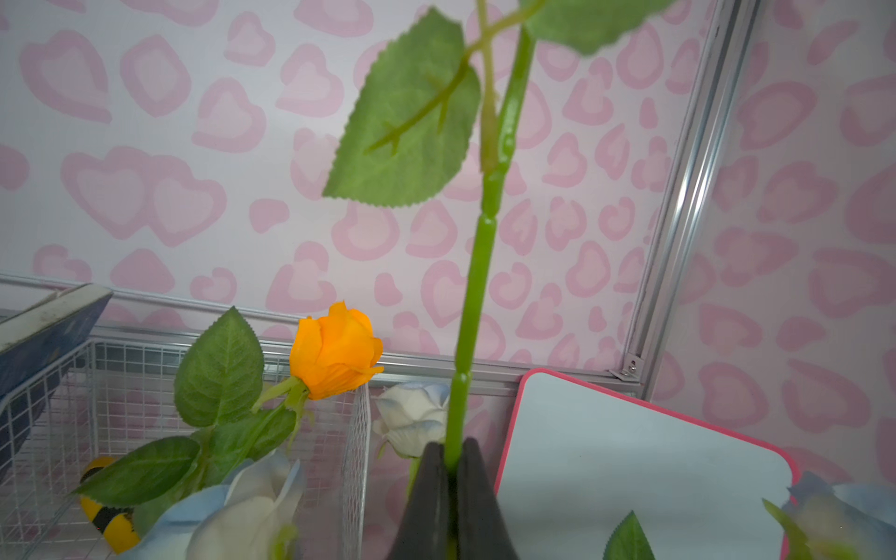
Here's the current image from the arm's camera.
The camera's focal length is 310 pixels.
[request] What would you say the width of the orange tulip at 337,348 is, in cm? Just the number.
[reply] 5.8
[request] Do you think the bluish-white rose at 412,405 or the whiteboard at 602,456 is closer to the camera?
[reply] bluish-white rose
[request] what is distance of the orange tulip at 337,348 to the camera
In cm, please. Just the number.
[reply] 20.7
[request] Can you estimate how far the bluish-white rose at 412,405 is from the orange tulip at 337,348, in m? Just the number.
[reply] 0.069
